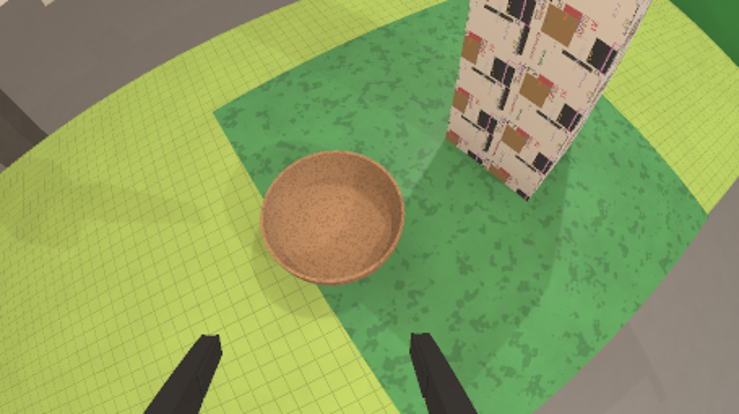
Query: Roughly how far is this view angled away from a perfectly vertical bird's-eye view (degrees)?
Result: 26
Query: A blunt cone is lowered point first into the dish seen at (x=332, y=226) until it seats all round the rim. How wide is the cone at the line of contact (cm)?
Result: 10.7
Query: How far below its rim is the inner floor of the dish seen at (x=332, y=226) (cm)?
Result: 2.6
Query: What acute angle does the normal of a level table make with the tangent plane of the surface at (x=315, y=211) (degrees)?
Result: 90
